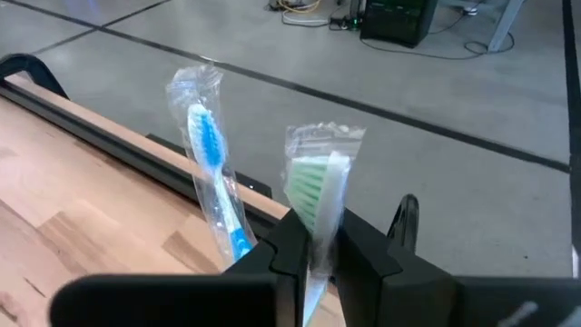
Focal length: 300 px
What planar nudge makes the fingers point straight at the toothbrush at [206, 139]? A rough figure will do. Don't use digits.
five centimetres to the left, two centimetres up
how far till the fingertips are even with the toothbrush at [206, 139]
A rough figure will do. Don't use digits.
two centimetres
